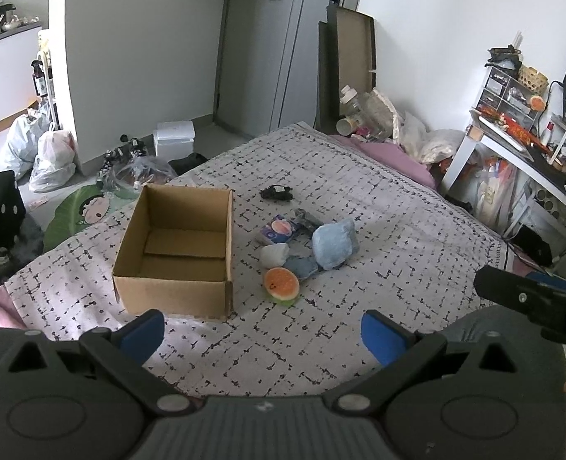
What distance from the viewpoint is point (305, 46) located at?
128.7cm

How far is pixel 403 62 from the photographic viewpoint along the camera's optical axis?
1074 mm

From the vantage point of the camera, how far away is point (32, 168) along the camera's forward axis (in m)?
1.18

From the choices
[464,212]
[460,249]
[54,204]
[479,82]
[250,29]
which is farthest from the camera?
[250,29]

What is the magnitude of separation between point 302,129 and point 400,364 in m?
0.90

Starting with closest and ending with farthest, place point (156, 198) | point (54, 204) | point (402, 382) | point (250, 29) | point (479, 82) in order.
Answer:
point (402, 382) → point (156, 198) → point (479, 82) → point (54, 204) → point (250, 29)

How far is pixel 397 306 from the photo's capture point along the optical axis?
0.48 m

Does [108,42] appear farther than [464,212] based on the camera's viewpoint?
Yes

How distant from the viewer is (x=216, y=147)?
1664 millimetres

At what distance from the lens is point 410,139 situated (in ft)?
3.12

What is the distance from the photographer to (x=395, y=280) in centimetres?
52.1

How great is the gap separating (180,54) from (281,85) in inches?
22.34

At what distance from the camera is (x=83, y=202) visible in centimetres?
115.3

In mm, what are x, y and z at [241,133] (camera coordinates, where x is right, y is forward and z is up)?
(-246, 1790, 584)

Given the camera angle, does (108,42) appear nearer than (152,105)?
Yes

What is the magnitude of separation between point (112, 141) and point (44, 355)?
5.214 ft

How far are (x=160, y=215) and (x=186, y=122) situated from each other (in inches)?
47.32

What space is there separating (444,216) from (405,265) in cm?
25.6

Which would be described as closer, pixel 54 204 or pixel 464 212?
pixel 464 212

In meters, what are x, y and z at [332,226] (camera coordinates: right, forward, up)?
(0.079, 0.484, 0.006)

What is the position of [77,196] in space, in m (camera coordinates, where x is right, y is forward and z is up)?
(-0.925, 1.169, 0.158)

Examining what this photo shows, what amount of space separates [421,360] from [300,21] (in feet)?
5.07

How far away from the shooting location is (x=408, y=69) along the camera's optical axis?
3.527ft
